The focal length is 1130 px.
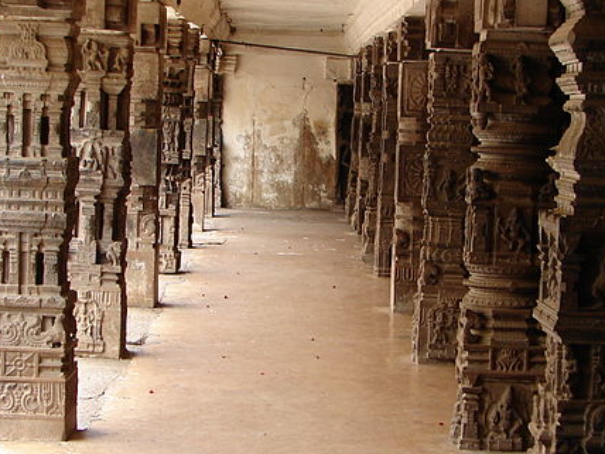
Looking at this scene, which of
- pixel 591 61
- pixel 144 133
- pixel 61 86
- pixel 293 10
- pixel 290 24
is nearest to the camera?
pixel 591 61

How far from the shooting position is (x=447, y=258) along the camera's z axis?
30.9 feet

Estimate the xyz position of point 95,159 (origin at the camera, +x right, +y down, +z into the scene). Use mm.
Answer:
(-1615, -530, 8846)

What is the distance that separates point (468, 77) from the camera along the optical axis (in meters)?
8.99

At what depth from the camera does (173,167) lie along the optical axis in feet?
46.3

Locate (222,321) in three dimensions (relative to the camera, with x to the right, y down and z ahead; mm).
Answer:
(-790, 938, 11214)

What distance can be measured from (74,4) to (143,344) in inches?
162

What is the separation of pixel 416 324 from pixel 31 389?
12.2 ft

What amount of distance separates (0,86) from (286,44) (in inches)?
629

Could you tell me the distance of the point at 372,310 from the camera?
12111mm

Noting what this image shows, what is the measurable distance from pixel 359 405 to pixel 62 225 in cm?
265

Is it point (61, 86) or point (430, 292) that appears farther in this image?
point (430, 292)

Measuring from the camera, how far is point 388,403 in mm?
8239

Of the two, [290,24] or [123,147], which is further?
[290,24]

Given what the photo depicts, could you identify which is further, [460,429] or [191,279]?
[191,279]

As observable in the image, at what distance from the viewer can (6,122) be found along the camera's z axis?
270 inches

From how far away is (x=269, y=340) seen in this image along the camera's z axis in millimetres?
10441

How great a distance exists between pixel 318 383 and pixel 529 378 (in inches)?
85.1

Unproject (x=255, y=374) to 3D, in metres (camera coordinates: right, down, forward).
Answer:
(-0.38, 1.18, 9.09)

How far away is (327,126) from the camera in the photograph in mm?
23658

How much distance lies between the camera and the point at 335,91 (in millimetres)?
23542

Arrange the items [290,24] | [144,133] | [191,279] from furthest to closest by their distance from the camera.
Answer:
[290,24] > [191,279] > [144,133]

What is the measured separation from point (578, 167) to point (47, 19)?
3474 millimetres
